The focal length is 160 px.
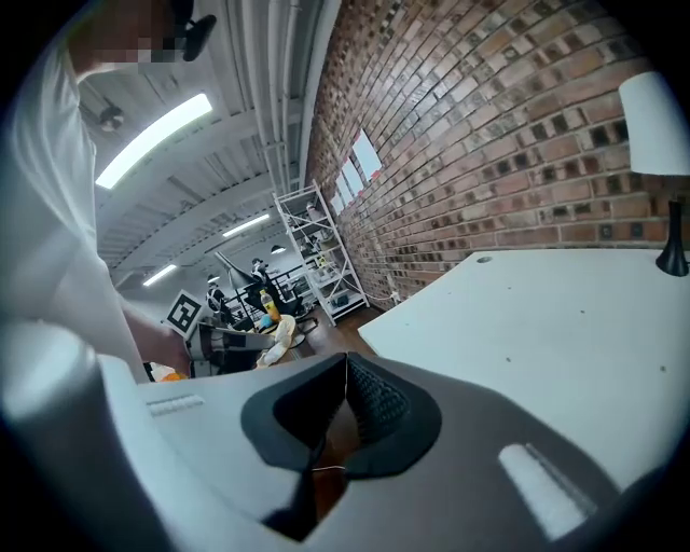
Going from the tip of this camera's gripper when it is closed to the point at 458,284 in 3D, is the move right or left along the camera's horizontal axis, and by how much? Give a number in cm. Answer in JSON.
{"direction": "right", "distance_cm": 34.7}

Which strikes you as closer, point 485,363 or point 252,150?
point 485,363

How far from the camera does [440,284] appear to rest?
0.492 m

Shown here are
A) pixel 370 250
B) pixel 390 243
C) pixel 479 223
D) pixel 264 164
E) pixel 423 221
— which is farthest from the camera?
pixel 264 164

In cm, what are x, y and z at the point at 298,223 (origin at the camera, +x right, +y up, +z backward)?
(-65.5, 68.5, -209.9)

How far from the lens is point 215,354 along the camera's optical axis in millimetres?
200

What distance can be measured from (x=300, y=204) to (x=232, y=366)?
2.520m

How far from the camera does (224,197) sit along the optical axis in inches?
104.80

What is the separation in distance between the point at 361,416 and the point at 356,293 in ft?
8.353

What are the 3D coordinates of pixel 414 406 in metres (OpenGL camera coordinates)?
(0.026, -0.051, -0.049)

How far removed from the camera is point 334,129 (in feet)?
3.602

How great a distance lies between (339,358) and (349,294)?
259.3 centimetres

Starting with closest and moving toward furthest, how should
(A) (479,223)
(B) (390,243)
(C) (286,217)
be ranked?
(A) (479,223) → (B) (390,243) → (C) (286,217)

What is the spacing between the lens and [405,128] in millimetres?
589

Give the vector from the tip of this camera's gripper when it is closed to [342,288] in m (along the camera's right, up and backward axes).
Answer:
(-0.065, -0.206, -2.801)

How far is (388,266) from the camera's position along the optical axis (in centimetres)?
137.8

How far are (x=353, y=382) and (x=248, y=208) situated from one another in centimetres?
460.6

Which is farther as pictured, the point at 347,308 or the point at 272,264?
the point at 272,264

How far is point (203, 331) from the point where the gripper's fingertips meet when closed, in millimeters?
240

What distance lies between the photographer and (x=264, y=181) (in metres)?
2.878

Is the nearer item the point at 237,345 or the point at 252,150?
the point at 237,345

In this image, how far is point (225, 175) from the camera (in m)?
2.251

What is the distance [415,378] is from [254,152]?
10.920 ft

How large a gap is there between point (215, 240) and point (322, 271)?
3.514 metres

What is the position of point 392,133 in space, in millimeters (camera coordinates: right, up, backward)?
(242, 731, -665)

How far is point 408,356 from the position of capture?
28.3 cm

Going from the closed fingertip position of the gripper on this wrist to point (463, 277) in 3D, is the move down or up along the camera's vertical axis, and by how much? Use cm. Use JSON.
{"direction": "up", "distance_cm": 4.2}
